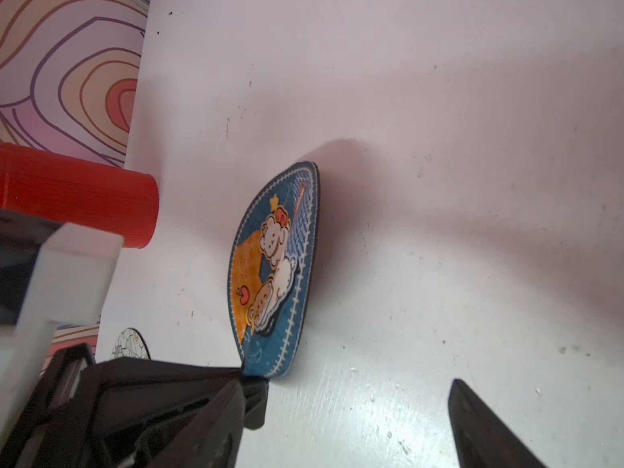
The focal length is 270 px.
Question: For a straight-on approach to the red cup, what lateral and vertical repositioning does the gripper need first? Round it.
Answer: left 14 in, then up 0 in

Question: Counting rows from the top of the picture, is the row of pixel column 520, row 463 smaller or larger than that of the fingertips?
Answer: larger

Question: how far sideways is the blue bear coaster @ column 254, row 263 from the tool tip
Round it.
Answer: left 3 in

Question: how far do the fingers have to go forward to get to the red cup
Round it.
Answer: 9 in

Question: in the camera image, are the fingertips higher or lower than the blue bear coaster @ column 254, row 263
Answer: lower

